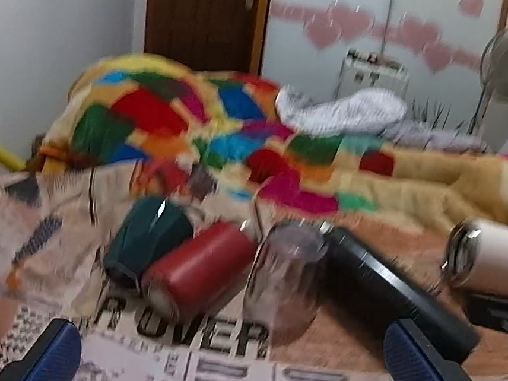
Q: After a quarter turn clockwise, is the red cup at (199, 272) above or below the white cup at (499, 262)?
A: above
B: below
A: A
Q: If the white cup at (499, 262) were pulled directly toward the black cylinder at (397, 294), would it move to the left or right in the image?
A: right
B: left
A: B
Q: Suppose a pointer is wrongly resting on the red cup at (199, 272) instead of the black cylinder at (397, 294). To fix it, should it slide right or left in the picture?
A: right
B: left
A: A
